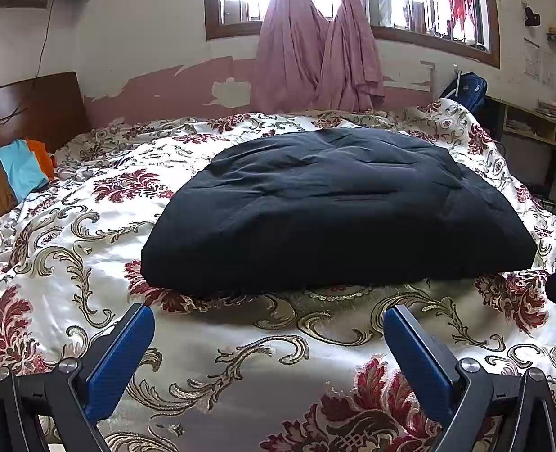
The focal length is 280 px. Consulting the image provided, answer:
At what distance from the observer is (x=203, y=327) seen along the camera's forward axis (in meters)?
0.246

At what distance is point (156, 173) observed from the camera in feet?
1.844

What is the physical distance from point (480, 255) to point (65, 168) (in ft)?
4.715

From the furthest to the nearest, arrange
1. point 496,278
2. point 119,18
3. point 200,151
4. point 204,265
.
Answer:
point 119,18 → point 200,151 → point 496,278 → point 204,265

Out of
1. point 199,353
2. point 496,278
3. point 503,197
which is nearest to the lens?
point 199,353

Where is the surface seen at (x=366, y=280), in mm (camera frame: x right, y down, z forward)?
(95, 57, 281)

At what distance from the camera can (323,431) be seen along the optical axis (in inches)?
6.83

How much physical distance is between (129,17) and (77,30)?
416 millimetres

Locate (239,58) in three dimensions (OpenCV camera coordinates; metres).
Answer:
(-0.197, -0.878, 1.255)

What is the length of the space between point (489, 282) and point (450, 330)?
0.121 meters

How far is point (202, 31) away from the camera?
3.850ft

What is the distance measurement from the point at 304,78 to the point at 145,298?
129.9 cm

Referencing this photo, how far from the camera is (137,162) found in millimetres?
621

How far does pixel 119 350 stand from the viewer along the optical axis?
2.95 inches

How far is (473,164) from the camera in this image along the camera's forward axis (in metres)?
0.818

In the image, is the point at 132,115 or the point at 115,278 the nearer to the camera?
the point at 115,278

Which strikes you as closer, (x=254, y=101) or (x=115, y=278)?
(x=115, y=278)

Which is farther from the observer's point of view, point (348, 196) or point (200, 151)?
point (200, 151)

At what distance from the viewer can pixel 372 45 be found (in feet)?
3.716

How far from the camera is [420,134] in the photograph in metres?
1.092

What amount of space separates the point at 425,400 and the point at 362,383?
13.9cm

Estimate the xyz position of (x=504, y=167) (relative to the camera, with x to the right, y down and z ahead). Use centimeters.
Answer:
(78.5, -20.4, 70.7)

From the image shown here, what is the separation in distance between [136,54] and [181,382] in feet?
5.481
